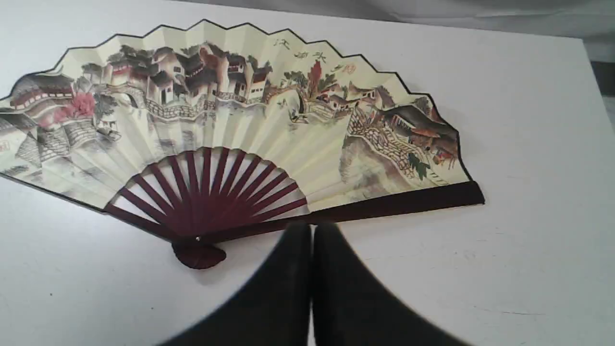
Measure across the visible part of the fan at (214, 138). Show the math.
Physical size ≈ 45.9 cm
Opposite edges: (25, 183), (412, 92)
Apparent size = √((412 - 25)² + (183 - 92)²) = 398 px
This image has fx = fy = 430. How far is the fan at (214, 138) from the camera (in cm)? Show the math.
Distance = focal length · physical size / apparent size = 430 · 45.9 / 398 = 49.6 cm
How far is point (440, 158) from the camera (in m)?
0.508
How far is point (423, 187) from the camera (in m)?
0.487
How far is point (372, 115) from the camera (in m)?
0.530
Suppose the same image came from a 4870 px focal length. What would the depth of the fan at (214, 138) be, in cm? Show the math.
Distance = focal length · physical size / apparent size = 4870 · 45.9 / 398 = 561.6 cm
